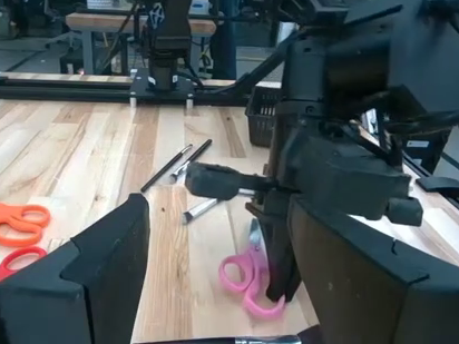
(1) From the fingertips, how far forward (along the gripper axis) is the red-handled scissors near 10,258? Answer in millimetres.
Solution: Approximately 167 mm.
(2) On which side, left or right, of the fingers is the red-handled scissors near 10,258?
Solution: For the red-handled scissors near 10,258, it's left.
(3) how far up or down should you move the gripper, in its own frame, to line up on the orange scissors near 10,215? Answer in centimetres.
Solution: The gripper's vertical error to the orange scissors near 10,215, expressed in its own frame, is 13.5 cm down.
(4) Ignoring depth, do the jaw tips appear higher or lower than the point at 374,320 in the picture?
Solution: The jaw tips are higher in the picture.
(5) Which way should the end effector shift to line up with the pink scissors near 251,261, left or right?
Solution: For the pink scissors near 251,261, it's right.
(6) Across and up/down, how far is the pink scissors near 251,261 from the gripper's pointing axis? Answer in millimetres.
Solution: The alignment correction needed for the pink scissors near 251,261 in the gripper frame is 39 mm to the right and 142 mm down.
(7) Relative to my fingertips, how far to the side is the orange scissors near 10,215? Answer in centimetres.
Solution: I'd say 19.6 cm to the left.
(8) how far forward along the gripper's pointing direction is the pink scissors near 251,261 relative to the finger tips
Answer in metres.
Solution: 0.161 m forward.
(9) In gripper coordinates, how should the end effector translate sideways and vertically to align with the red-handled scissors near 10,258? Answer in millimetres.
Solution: The gripper should go 172 mm to the left and 146 mm down.
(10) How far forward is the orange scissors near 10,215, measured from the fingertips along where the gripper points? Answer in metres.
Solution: Roughly 0.222 m.
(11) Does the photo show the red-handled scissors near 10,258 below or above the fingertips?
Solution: The red-handled scissors near 10,258 appears below the fingertips in the photo.
